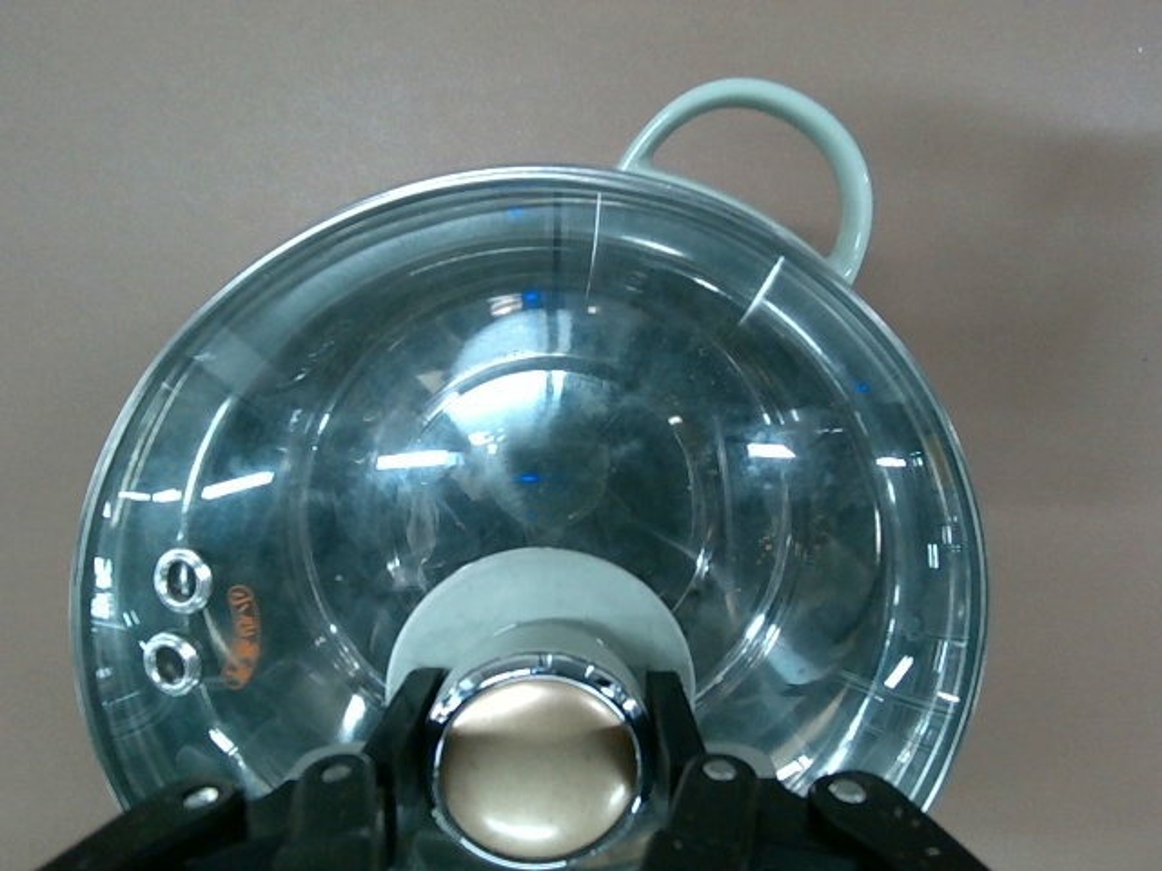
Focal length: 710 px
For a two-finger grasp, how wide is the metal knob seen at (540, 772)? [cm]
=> About 3.8 cm, judging by the image.
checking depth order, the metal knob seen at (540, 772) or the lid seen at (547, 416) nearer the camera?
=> The metal knob, I think.
